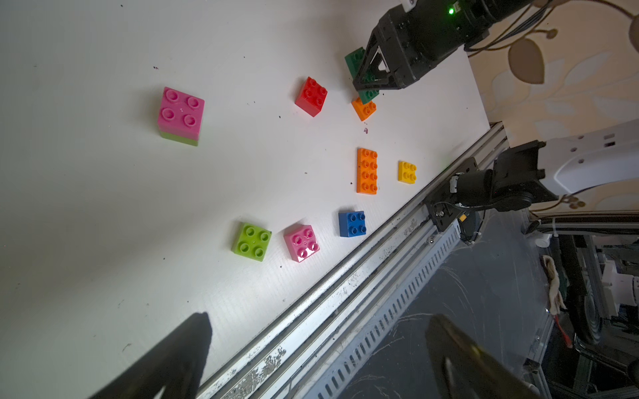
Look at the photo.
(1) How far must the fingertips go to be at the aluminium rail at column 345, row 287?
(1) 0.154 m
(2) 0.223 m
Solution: 2
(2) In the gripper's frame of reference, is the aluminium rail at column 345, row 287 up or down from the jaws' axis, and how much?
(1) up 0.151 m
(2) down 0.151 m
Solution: 2
